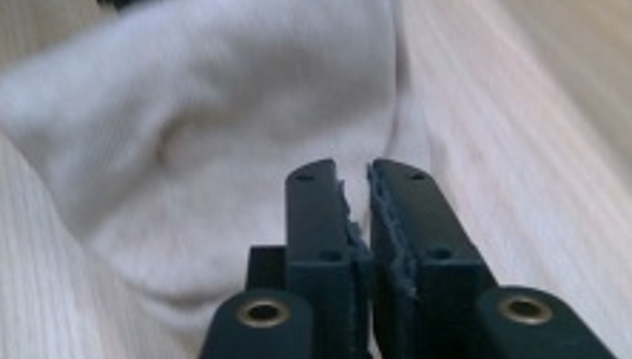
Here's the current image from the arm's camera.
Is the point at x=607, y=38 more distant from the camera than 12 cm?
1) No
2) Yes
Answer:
2
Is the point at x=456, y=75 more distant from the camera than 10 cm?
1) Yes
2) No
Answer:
1
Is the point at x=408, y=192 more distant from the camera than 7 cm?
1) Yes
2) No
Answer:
1
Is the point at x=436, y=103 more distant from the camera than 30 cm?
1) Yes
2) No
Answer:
2
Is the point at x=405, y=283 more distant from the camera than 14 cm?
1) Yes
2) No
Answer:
2
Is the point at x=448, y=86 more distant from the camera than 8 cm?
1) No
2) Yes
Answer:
2
